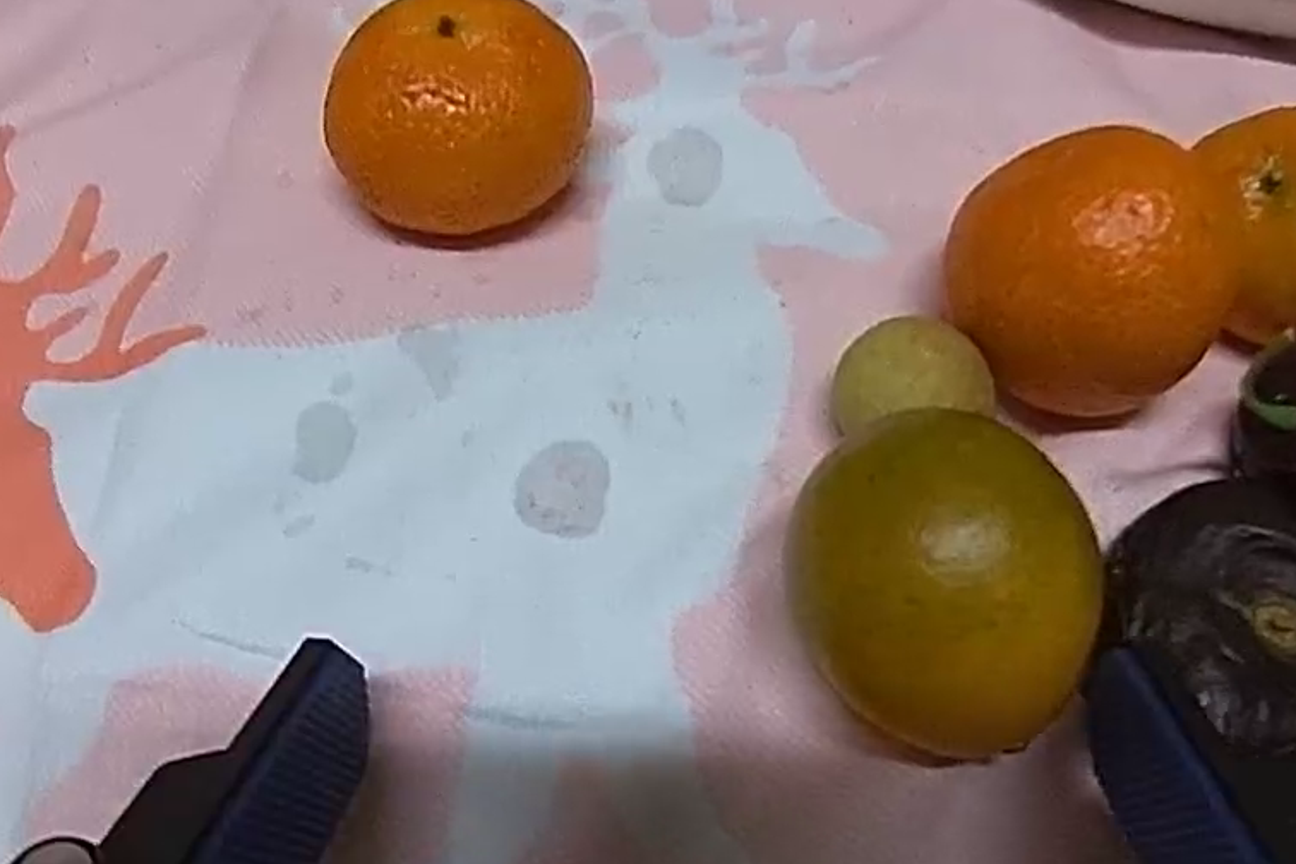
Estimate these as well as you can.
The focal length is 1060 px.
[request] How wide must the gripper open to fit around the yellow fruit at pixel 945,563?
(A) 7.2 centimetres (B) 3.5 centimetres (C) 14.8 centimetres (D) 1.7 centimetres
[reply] B
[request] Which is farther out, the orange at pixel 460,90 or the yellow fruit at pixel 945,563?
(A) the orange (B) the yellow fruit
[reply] A
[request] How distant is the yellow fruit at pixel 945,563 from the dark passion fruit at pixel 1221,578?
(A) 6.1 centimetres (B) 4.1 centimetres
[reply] B
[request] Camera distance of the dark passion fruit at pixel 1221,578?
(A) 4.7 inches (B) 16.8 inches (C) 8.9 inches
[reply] A
